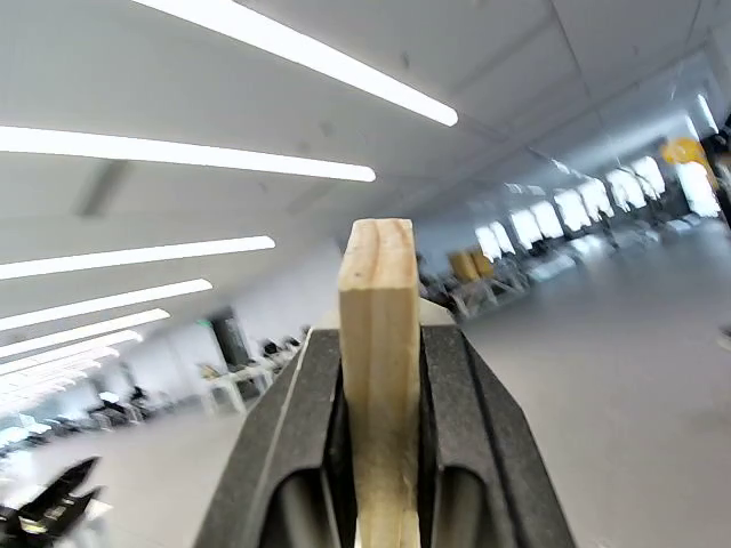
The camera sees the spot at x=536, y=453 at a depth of 2 in.
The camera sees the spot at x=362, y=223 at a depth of 3 in.
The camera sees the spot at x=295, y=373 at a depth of 3 in.
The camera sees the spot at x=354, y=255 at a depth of 3 in.
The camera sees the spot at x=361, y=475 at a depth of 3 in.
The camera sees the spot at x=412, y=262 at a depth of 3 in.
